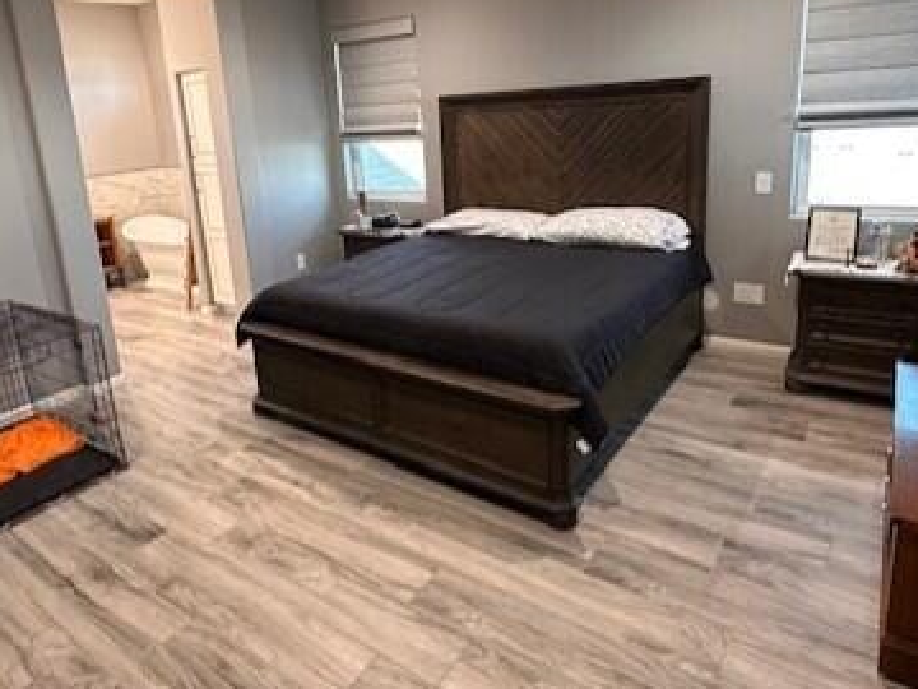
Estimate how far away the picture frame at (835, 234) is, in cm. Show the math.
Edge pixels: (805, 234), (860, 234)
Actual span: about 28.7 cm
Span in the image = 860 - 805 = 55 px
Focal length: about 630 px
Depth = focal length * actual span / span in the image = 630 * 28.7 / 55 = 328.7 cm
